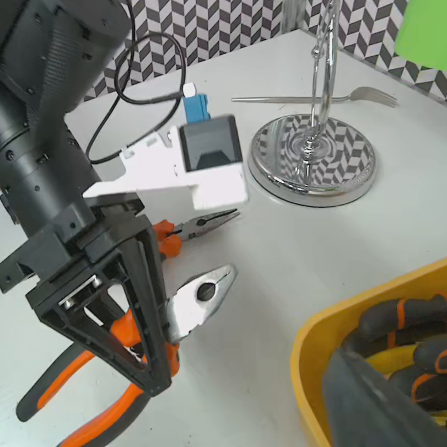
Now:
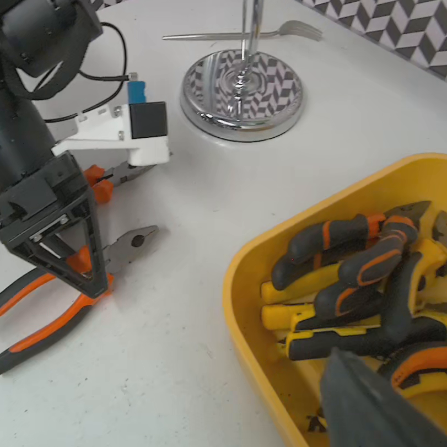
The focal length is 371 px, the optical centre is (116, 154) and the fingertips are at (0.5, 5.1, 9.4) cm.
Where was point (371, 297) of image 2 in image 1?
out of view
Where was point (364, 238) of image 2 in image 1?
[444, 322]
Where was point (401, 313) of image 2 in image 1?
out of view
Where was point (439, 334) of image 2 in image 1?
out of view
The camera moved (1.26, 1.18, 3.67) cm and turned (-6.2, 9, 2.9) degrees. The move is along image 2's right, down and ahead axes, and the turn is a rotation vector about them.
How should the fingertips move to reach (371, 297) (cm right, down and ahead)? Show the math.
Same point in image 1: out of view, so can't triangulate
Depth by eye: about 25.0 cm
Right of the camera: about 17.1 cm
Down from the camera: about 9.0 cm
Offset = (right, down, depth) - fingertips = (17.1, 9.0, 25.0) - (0.5, 5.1, 9.4) = (16.6, 3.9, 15.6) cm
Between the fingers? no
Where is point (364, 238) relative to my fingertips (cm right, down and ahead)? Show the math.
Same point in image 1: (444, 322)
Lens distortion: small, but non-square pixels can throw off triangulation
Depth by eye: about 28.6 cm
Right of the camera: about 19.1 cm
Down from the camera: about 6.1 cm
Offset = (right, down, depth) - fingertips = (19.1, 6.1, 28.6) - (0.5, 5.1, 9.4) = (18.6, 1.0, 19.2) cm
Between the fingers? no
